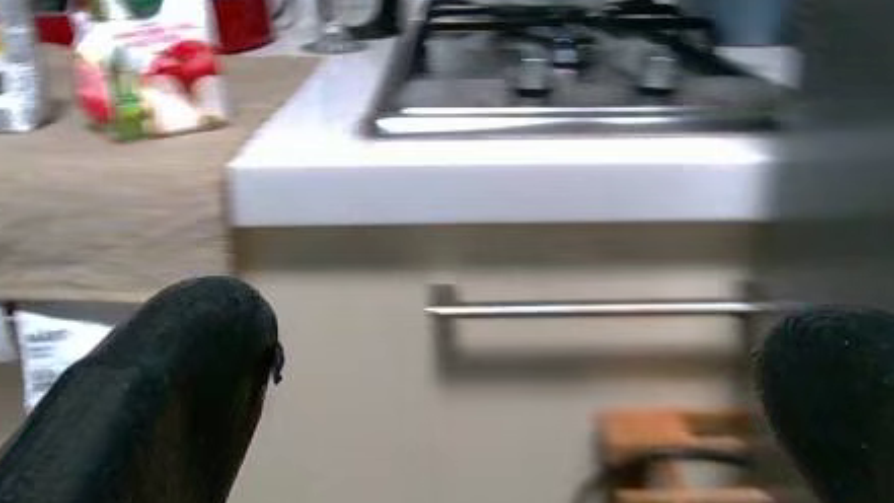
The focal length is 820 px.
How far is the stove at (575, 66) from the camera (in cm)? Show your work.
Actual size ≈ 24.7 cm
Edge pixels: (389, 68), (736, 65)
Size in pixels = √((736 - 389)² + (68 - 65)²) = 347 px
Distance = focal length · actual size / size in pixels = 820 · 24.7 / 347 = 58.4 cm
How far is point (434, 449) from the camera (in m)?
0.515
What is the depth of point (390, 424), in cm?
50.8
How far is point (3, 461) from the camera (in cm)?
6.2
